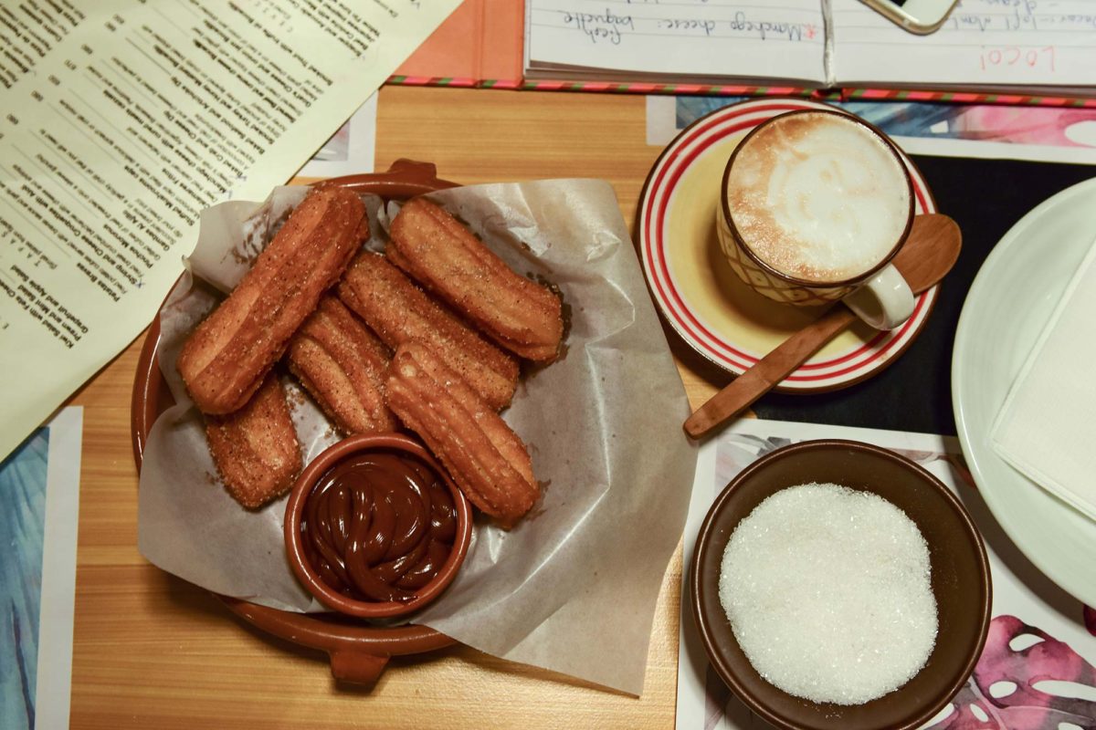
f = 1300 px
How far from the camera would you say the brown ceramic bowl at pixel x=300, y=510 is? I need it in centimetres. Leave out the unit.
59.7
Planning a pinch grasp on the cappuccino cup: how wide is it? I need it in centimetres. Leave out the unit.
9.2
Please report the distance between the lens and the white parchment paper. I need it in centimetres. Leave out the unit.
63.2
Before the grasp: does the white parchment paper fit within a 14 centimeters grip aperture? Return a boolean.
False
What's the chocolate sauce swirl's width? I need it in centimetres. Leave out the unit.
7.2
In the real world, how wide is the fried churro stick at pixel x=270, y=301? I need it in centimetres. Leave out the unit.
3.3
Straight-line distance, the fried churro stick at pixel x=270, y=301 to the chocolate sauce swirl at pixel x=378, y=526? I need it in centimetres. Leave out the unit.
11.5
